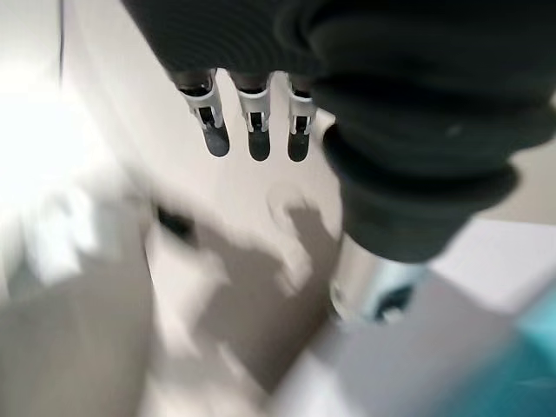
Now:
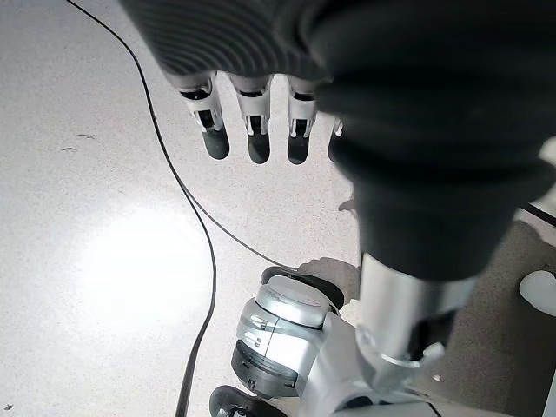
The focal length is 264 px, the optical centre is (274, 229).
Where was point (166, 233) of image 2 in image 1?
[29, 133]
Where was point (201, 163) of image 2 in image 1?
[98, 76]
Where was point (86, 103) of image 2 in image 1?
out of view
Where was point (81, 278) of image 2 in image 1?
out of view
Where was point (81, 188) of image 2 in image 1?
out of view
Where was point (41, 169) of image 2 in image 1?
out of view
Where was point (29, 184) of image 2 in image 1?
out of view
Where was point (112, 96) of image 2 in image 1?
out of view
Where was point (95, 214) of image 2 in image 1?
out of view
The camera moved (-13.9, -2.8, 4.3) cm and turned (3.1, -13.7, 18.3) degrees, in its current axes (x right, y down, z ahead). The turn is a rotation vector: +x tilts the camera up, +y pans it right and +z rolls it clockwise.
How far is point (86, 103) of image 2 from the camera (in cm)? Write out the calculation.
Same point in image 1: out of view, so can't triangulate
Depth: about 67.5 cm
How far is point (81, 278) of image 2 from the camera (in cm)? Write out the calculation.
Same point in image 1: out of view, so can't triangulate
Depth: about 62.4 cm
